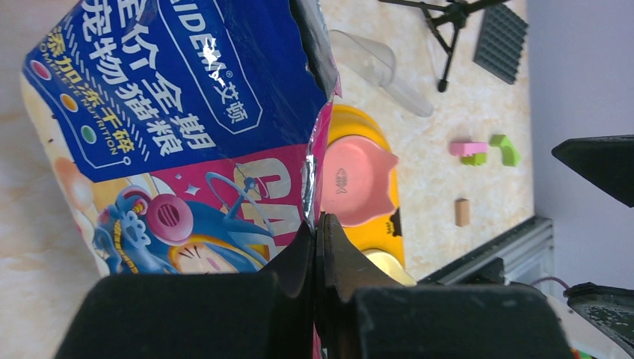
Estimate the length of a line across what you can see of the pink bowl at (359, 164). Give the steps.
True size: about 12.6 cm
Edges: (357, 225), (362, 136)
Apparent size = sqrt((362 - 357)^2 + (225 - 136)^2) = 89 px
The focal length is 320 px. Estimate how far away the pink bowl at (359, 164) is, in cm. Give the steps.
Distance = focal length * true size / apparent size = 320 * 12.6 / 89 = 45.3 cm
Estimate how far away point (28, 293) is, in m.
0.325
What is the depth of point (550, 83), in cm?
72.2
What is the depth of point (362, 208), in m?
0.484
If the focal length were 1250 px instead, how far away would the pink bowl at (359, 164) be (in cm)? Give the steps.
Distance = focal length * true size / apparent size = 1250 * 12.6 / 89 = 177.0 cm
